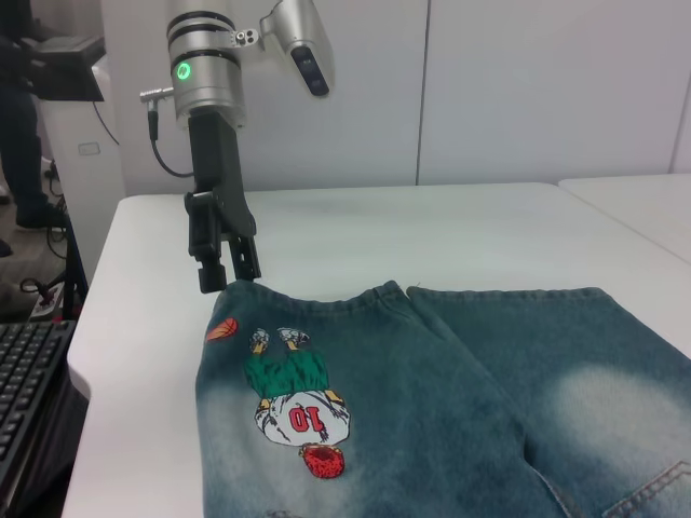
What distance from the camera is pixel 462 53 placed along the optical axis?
82.1 cm

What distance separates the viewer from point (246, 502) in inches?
13.81

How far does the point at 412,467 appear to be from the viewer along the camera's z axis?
388 millimetres

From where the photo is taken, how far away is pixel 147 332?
52.9cm

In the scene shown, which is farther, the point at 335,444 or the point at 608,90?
the point at 608,90

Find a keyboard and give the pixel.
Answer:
(27, 379)

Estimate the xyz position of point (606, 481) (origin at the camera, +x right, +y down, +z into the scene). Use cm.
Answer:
(14.7, 12.8, 38.3)

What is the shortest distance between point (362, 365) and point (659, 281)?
0.318 m

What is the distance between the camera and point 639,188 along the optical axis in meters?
0.886

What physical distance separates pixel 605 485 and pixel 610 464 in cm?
1.9

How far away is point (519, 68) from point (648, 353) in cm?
46.4

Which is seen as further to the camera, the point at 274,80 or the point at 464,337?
the point at 274,80

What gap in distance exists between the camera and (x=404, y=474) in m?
0.384

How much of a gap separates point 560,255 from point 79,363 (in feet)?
1.520

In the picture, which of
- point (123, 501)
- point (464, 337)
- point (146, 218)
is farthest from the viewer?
point (146, 218)

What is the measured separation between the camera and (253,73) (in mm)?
787

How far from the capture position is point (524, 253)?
0.679m

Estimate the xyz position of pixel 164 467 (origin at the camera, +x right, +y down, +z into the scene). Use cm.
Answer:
(-11.2, 12.4, 39.5)
